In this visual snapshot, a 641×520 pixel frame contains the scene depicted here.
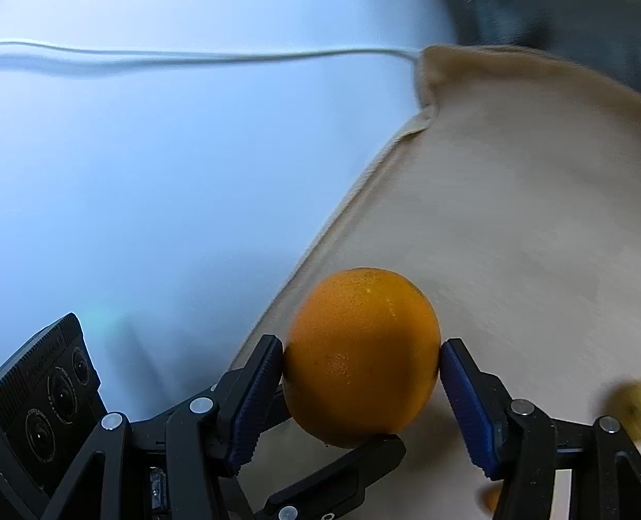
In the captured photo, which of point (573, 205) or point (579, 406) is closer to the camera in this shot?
point (579, 406)

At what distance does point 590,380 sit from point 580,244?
59mm

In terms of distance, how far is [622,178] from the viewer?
0.298ft

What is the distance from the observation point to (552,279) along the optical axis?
4.38 inches

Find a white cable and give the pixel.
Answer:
(200, 56)

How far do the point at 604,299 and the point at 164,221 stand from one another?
0.814 feet

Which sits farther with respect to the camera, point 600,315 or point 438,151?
point 438,151

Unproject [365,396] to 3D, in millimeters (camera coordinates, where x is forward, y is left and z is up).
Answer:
(98, -14, -45)

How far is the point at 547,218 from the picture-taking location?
4.65 inches

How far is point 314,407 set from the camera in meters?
0.104

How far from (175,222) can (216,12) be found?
0.137 metres

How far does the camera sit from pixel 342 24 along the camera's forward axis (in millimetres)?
164

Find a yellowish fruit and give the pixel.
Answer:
[640,410]

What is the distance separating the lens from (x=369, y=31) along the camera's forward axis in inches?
6.79

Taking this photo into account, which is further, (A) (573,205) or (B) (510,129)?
(B) (510,129)

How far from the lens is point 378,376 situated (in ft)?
0.323

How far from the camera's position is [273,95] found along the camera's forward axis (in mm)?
181

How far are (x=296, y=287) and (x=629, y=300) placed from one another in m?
0.203

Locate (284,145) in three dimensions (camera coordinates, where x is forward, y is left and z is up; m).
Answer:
(0.207, 0.026, 0.077)
